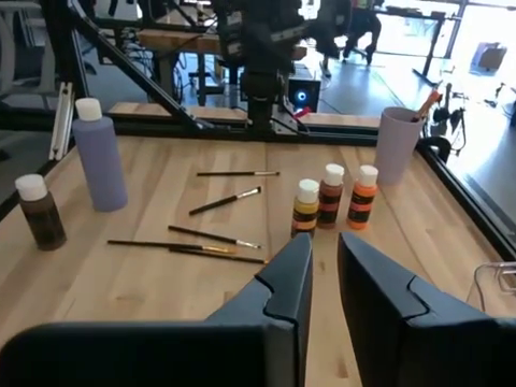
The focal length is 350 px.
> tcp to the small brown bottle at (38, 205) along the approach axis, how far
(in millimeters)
283 mm
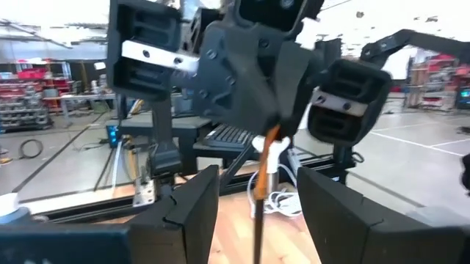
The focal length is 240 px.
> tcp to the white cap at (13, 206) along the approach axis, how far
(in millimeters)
200 mm
